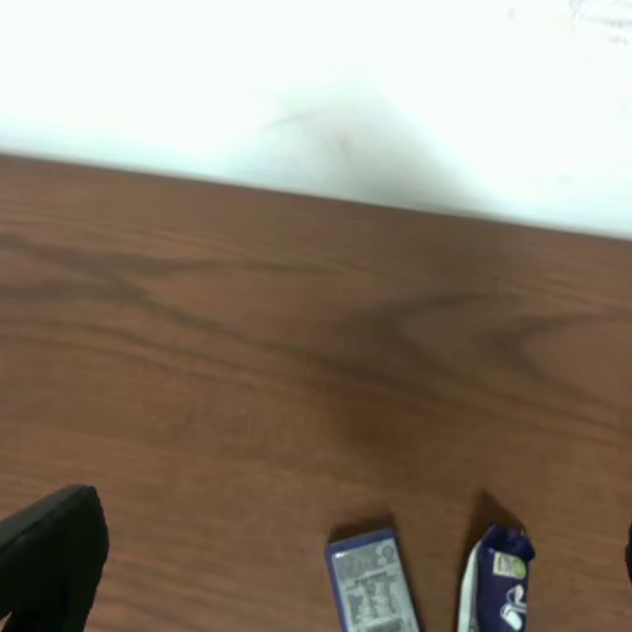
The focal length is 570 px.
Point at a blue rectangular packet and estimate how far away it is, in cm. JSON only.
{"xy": [495, 573], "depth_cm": 29.6}
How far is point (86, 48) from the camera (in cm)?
40.5
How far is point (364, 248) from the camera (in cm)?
42.3
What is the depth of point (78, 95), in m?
0.444
